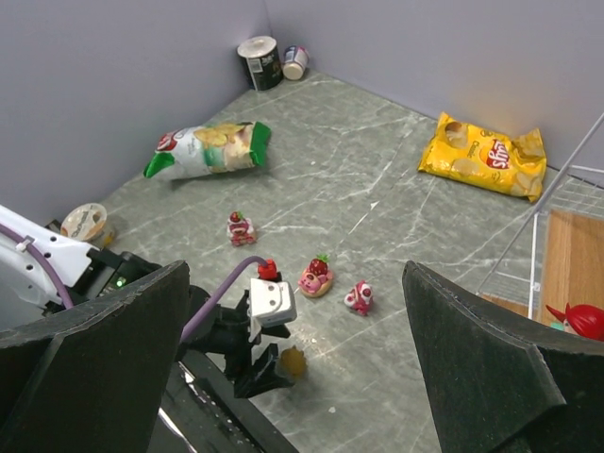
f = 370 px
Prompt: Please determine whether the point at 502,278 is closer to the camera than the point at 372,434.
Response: No

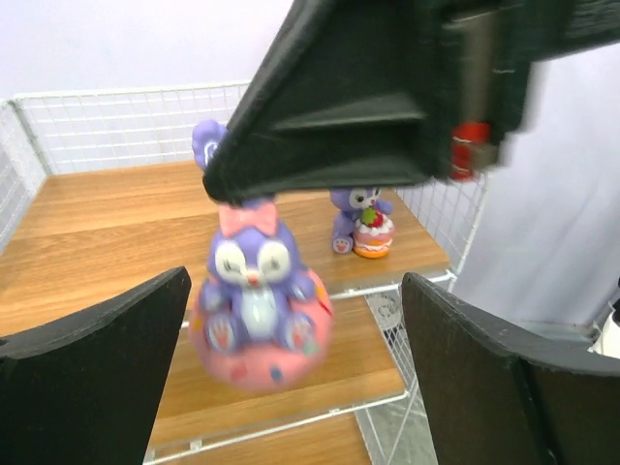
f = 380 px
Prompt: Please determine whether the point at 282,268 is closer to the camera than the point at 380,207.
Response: Yes

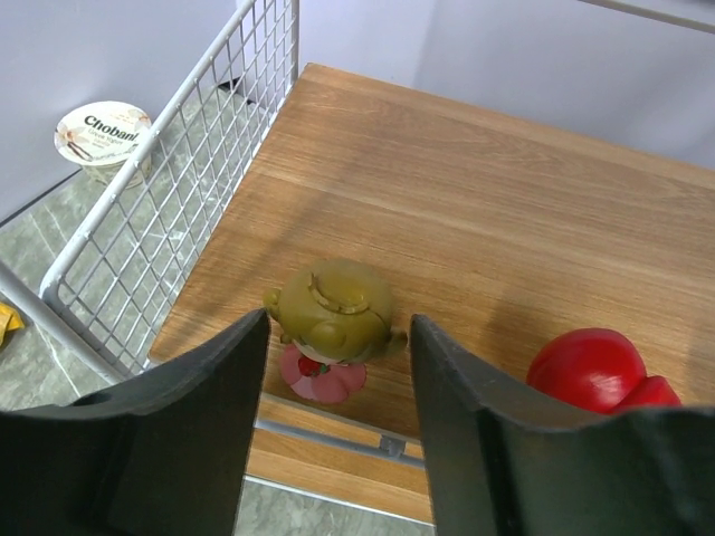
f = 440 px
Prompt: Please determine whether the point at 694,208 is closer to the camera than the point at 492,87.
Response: Yes

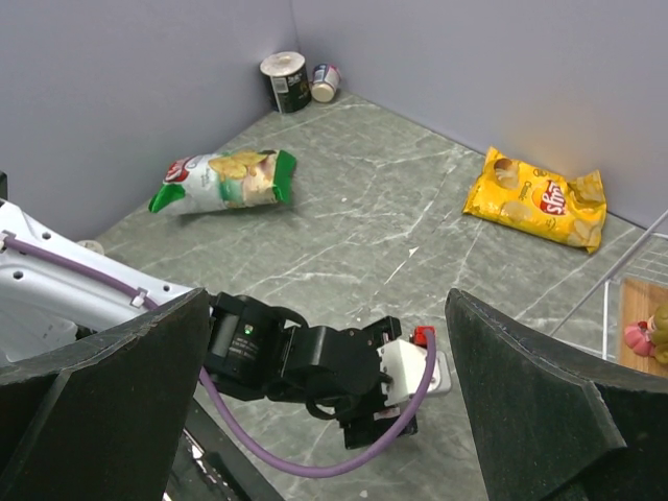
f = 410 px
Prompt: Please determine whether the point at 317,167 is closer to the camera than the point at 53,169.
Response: No

